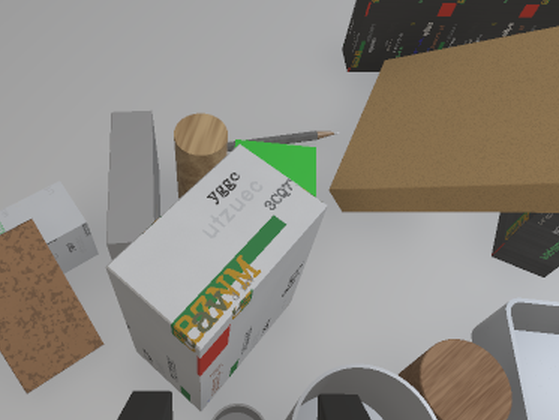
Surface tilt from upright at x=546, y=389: 90 degrees
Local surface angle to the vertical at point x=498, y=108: 53 degrees
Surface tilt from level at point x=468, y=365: 0 degrees
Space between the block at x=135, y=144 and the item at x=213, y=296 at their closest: 0.018 m
